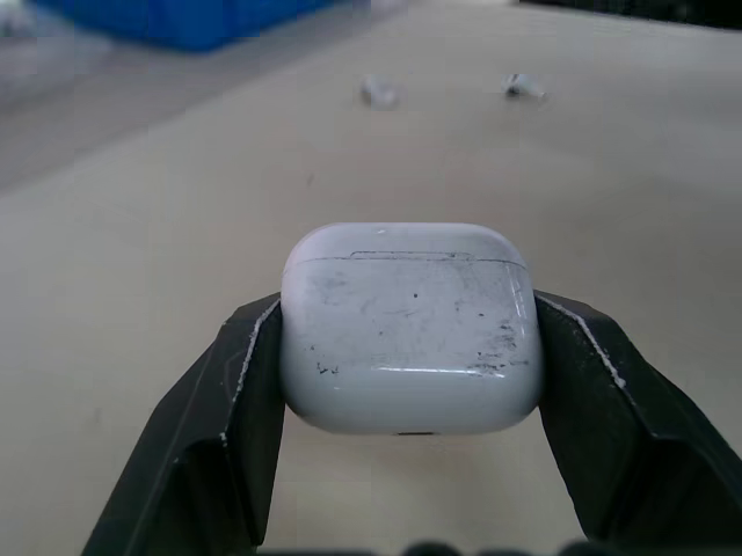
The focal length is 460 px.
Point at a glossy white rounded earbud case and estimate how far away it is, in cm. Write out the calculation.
Pixel: (410, 338)
Edge pixels: (283, 328), (537, 328)
Apparent size = 537 − 283 = 254 px
Actual size ≈ 4.7 cm
Distance from the camera = focal length × actual size ÷ apparent size = 460 × 4.7 ÷ 254 = 8.5 cm
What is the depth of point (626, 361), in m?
0.067
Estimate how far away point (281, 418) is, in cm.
8.4
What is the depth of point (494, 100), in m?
0.296
